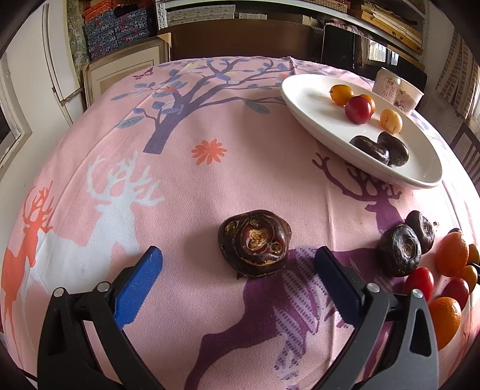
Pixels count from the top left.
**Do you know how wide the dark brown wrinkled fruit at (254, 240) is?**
4.1 centimetres.

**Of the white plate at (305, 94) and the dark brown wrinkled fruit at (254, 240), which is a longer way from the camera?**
The white plate.

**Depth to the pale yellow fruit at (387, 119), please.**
19.2 centimetres.

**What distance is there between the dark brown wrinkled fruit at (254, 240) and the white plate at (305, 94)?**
24.1 centimetres.

